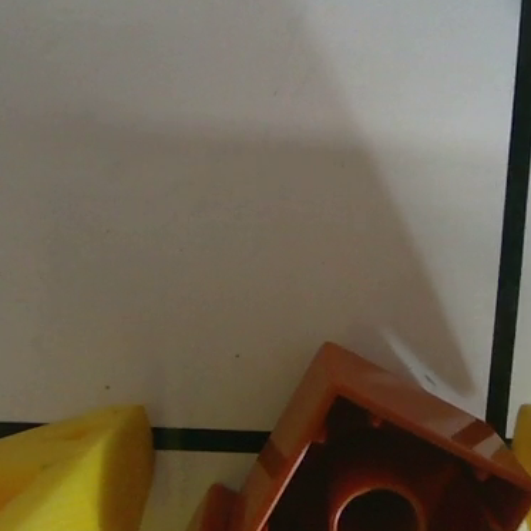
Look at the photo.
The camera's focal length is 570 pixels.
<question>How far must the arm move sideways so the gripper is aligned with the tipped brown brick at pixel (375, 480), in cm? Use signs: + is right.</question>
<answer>+0.6</answer>
